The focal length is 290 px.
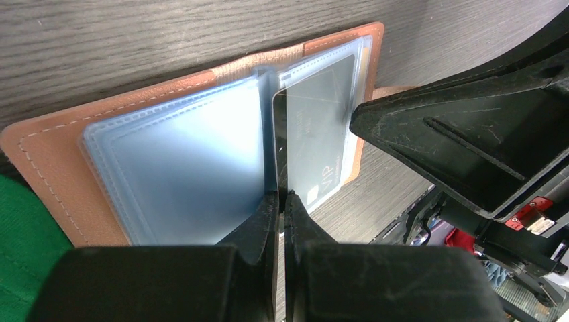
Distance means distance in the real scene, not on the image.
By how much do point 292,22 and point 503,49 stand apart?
0.341 meters

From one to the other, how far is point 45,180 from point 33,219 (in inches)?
0.46

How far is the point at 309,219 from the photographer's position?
0.103 meters

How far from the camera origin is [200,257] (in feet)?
0.108

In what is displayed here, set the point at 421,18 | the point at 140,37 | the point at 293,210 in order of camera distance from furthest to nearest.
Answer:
the point at 421,18, the point at 293,210, the point at 140,37

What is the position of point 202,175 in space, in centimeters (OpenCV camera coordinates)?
(-3.1, 0.5, 10.9)

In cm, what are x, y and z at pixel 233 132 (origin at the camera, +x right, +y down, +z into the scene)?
(-1.9, -1.2, 11.1)

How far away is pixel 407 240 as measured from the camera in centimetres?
40.3

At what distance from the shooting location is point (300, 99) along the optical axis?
12.7cm

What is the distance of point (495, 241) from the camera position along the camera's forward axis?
1.170 feet

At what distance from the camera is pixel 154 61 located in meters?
0.088

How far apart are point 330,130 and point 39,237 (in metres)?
0.124

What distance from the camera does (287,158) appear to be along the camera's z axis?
13.7 centimetres

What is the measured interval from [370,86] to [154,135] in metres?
0.125

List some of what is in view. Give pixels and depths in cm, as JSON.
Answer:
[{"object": "grey credit card", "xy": [315, 134], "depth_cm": 14.5}]

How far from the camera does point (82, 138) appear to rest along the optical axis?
80 mm

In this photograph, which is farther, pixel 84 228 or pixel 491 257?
pixel 491 257

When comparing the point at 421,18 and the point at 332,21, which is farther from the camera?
the point at 421,18
